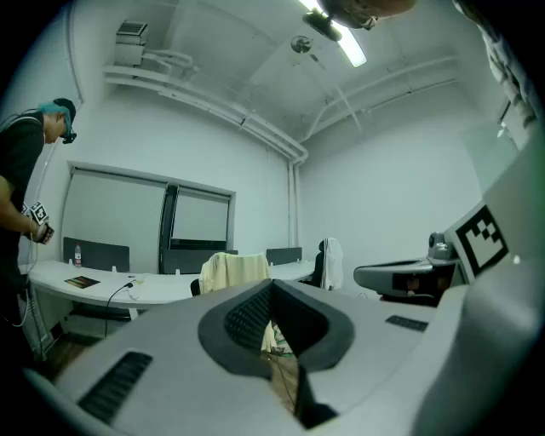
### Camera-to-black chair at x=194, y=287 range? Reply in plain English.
It's 57cm away.

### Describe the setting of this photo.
It is an indoor room with white walls, white tables and exposed pipes near the ceiling.

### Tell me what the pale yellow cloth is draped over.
The pale yellow cloth is draped over the back of a chair.

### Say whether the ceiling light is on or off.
The ceiling light is on.

